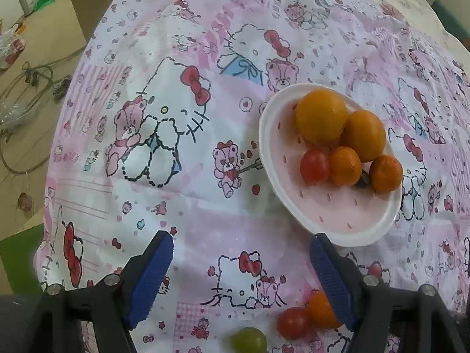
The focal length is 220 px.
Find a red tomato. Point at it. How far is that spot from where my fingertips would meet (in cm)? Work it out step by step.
Where the fingertips would meet: pixel (240, 235), depth ≈ 13.1 cm
Red tomato: pixel (314, 165), depth ≈ 20.9 cm
Ahead = object depth - fingertip depth = 20.9 - 13.1 = 7.8 cm
Right of the fingertips ≈ 7.3 cm
Down from the fingertips ≈ -4.7 cm
Straight-line distance = √(ahead² + right² + down²) = √(7.8² + 7.3² + (-4.7)²) = 11.7 cm
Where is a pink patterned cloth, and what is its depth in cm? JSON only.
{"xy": [174, 148], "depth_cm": 18.3}
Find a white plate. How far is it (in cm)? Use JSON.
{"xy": [285, 194], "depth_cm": 19.1}
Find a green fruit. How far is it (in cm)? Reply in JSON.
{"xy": [249, 343], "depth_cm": 14.1}
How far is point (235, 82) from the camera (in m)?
0.236
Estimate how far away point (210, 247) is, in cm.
17.9
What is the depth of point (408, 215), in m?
0.230
